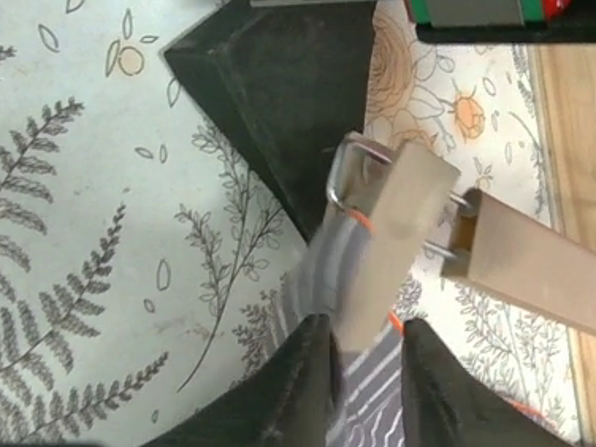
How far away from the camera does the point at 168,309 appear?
19.9 cm

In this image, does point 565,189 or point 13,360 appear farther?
point 565,189

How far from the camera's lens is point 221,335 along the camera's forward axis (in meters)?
0.209

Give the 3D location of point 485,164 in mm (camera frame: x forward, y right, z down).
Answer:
(290, 81, -25)

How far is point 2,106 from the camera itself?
172mm

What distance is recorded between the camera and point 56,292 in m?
0.180

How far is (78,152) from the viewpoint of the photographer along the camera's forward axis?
18.3 cm

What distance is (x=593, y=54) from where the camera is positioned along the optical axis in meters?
0.285

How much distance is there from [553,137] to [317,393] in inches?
8.68

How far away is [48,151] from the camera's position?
17.9 cm

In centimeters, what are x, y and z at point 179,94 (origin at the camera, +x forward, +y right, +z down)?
(20.1, -3.3, -3.7)

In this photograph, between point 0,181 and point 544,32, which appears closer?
point 544,32

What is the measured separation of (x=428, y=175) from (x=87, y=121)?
0.298ft

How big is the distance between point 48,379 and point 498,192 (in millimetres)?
197

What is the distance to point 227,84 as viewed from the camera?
0.602 feet

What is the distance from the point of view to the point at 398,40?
0.256 m

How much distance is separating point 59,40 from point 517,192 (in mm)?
203

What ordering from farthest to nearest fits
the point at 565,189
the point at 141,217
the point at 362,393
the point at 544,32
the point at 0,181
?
the point at 565,189 > the point at 362,393 > the point at 141,217 > the point at 0,181 > the point at 544,32

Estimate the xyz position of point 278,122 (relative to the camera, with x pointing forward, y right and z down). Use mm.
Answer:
(194, -5, -28)

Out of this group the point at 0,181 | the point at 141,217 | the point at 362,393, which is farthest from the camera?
the point at 362,393

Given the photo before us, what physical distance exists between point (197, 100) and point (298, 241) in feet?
0.188
